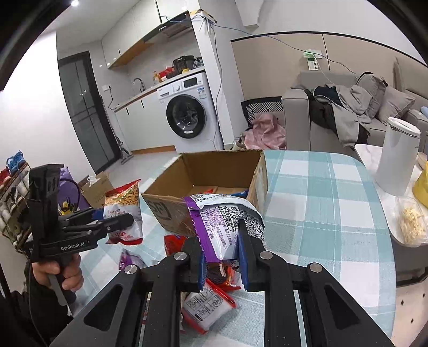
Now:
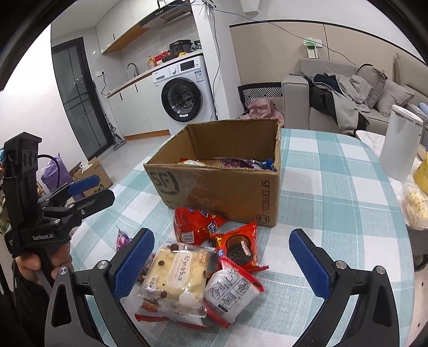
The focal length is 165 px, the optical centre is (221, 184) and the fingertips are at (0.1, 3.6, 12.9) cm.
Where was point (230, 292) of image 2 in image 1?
[205, 305]
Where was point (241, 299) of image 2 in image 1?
[214, 312]
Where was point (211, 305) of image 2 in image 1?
[189, 314]
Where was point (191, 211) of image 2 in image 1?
[179, 237]
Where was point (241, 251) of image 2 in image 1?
[218, 272]
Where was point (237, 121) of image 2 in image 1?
[226, 152]
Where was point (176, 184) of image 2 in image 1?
[168, 212]
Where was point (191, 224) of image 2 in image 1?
[177, 248]
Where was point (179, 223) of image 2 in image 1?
[167, 247]
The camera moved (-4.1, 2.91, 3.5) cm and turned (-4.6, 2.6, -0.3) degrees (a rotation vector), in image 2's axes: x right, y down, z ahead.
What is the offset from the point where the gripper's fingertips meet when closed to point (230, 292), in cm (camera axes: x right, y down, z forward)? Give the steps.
In image 1: (205, 305)
Lens distortion: too large to triangulate
Depth by eye ~ 15.5 cm
Right of the camera ~ 1.1 cm
Down from the camera ~ 12.0 cm
Offset = (right, down, depth) - fingertips = (1.1, 12.0, 15.5) - (0.1, 3.6, 12.9) = (1.0, 8.4, 2.6) cm
Would the fingertips close on that exact spot? no
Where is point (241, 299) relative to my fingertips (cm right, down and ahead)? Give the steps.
In image 1: (214, 312)
Lens distortion: too large to triangulate
Depth by eye ~ 15.2 cm
Right of the camera ~ 2.2 cm
Down from the camera ~ 13.0 cm
Offset = (right, down, depth) - fingertips = (2.2, 13.0, 15.2) - (0.1, 3.6, 12.9) = (2.1, 9.4, 2.3) cm
Would the fingertips close on that exact spot? no
